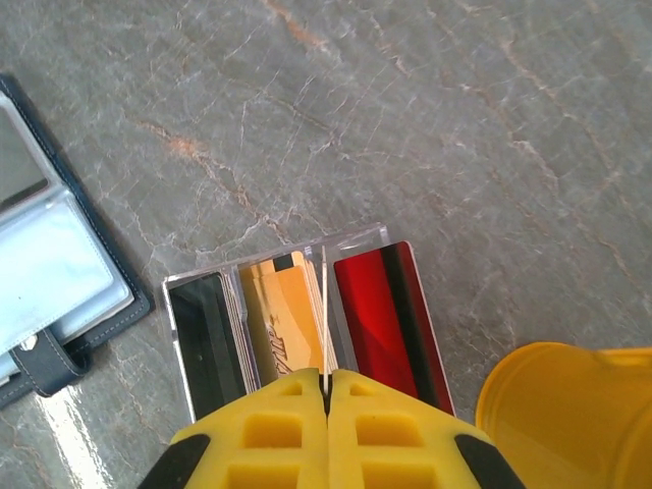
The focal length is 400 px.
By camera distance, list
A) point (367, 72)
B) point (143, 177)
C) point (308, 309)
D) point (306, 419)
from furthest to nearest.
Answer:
point (367, 72), point (143, 177), point (308, 309), point (306, 419)

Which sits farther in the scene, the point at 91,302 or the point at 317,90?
the point at 317,90

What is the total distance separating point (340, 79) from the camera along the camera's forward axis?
0.797ft

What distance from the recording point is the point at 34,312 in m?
0.196

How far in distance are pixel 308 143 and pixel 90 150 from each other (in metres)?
0.124

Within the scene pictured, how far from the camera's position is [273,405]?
73 millimetres

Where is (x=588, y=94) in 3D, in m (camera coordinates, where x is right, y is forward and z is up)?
(0.170, 0.259, 0.097)

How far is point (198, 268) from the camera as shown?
221 mm

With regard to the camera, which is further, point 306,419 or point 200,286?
point 200,286

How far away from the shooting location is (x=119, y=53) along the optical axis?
231 mm

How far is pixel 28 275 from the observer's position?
19.9 centimetres

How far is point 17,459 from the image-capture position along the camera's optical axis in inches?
7.94

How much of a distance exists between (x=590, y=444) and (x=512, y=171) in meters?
0.157

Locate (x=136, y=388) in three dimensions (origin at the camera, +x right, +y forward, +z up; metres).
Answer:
(-0.104, 0.211, -0.079)

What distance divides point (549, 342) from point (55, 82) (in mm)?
324

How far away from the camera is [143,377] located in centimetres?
21.2

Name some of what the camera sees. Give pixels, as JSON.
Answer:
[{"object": "clear tray", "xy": [205, 272]}]

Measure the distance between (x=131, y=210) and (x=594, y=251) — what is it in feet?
0.913
